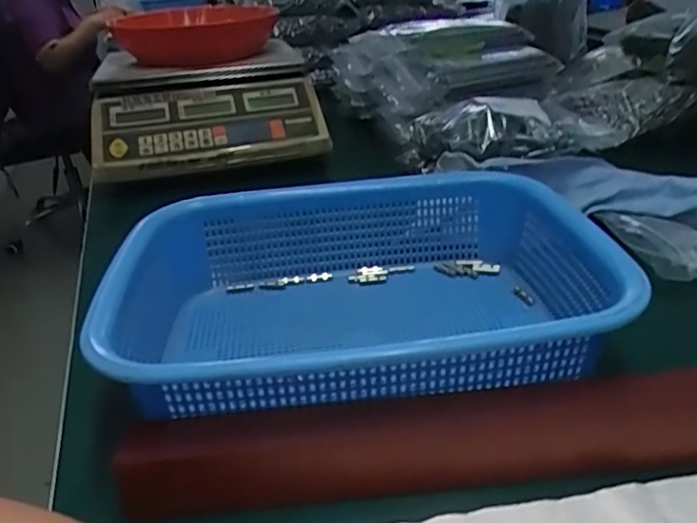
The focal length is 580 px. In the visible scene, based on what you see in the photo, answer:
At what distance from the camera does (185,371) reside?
0.824 ft

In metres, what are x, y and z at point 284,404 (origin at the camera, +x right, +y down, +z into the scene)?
(-0.031, 0.069, 0.280)

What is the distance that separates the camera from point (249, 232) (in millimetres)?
429

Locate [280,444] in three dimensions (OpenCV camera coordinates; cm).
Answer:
(-3.1, 8.4, 26.6)

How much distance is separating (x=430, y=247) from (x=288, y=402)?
8.35 inches

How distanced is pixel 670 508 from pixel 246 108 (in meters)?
0.551

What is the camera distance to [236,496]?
0.279 metres

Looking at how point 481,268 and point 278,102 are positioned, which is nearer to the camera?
point 481,268

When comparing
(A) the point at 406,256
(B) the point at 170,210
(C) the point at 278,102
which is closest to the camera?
(B) the point at 170,210

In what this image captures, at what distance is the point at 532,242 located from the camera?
41.6cm

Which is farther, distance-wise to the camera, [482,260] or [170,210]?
[482,260]

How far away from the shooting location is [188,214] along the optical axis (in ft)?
1.354

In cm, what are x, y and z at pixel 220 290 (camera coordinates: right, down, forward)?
(-9.5, 2.2, 43.0)

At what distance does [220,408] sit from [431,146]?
38.8 cm

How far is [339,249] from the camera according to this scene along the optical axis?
1.473 feet

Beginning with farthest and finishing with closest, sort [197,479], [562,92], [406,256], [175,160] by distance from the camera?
[562,92], [175,160], [406,256], [197,479]

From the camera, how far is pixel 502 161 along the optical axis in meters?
0.523

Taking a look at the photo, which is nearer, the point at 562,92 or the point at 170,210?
the point at 170,210

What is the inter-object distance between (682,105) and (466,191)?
14.19 inches

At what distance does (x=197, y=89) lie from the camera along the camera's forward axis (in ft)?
2.151

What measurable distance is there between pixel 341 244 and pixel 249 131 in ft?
0.864

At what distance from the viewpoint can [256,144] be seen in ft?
2.083

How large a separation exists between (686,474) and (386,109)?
53.9cm
